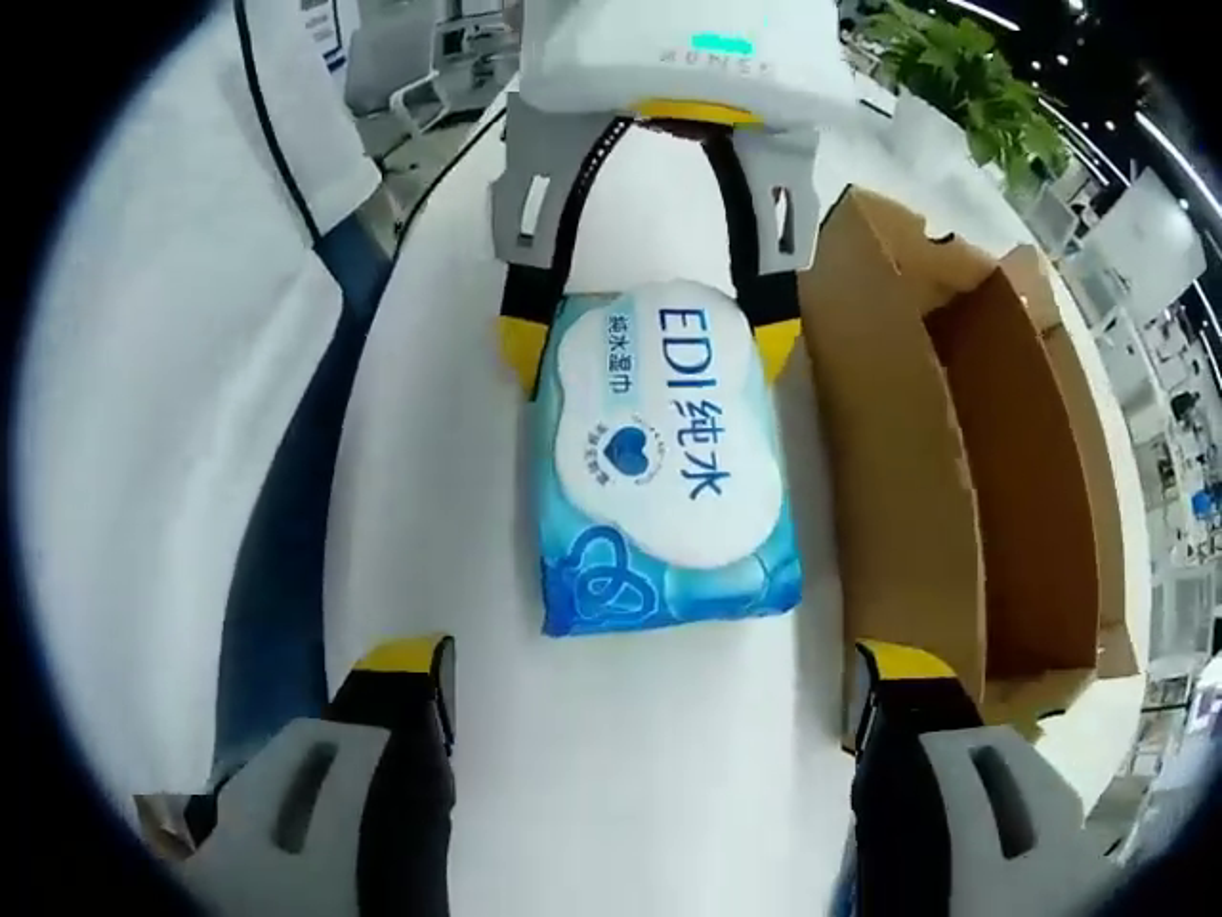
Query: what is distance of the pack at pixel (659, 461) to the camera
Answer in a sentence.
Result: The pack at pixel (659, 461) is at a depth of 4.9 in.
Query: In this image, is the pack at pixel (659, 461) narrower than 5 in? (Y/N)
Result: Y
